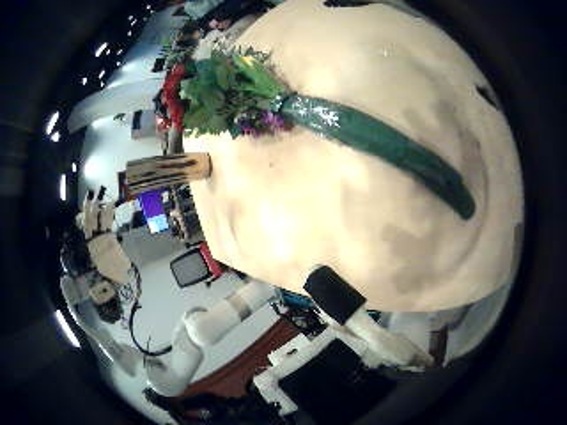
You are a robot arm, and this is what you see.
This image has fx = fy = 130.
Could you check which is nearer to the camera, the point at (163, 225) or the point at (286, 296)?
the point at (286, 296)

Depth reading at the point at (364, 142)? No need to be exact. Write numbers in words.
five inches

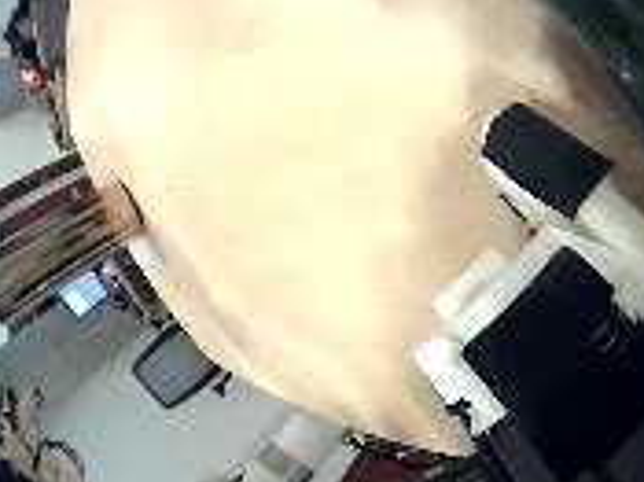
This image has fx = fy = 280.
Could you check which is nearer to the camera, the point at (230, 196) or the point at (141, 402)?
the point at (230, 196)

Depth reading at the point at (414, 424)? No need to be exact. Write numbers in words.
nine inches

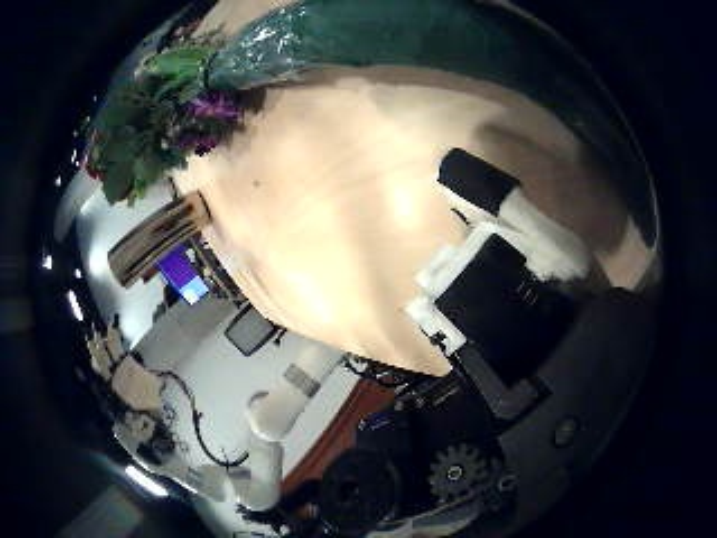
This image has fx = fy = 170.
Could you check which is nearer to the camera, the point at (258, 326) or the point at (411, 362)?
the point at (411, 362)

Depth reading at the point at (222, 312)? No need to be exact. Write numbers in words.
seventy-eight inches

